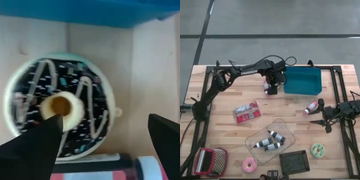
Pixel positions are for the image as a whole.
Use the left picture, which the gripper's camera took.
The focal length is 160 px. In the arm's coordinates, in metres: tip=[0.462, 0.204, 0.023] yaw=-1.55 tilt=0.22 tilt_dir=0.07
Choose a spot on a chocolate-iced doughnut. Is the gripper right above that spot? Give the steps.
Chocolate-iced doughnut: at (57, 108)
Where the gripper would land: (106, 119)
Gap right in the image ≈ -0.034 m
Gap up in the image ≈ 0.008 m
Image right, in the arm's axes = (cos(yaw), sin(yaw)) = (cos(-1.55), sin(-1.55)) = (0.021, -1.000)
Image up, in the arm's axes = (-sin(yaw), cos(yaw)) = (1.000, 0.021)
Move = gap right * image right + gap up * image up = -0.034 * (0.021, -1.000) + 0.008 * (1.000, 0.021) = (0.007, 0.034) m
New position = tip + move = (0.462, 0.204) + (0.007, 0.034) = (0.469, 0.238) m
Distance to move = sqrt(0.007^2 + 0.034^2) = 0.035 m
Lined up (within 0.02 m)? 0.035 >= 0.02, so no
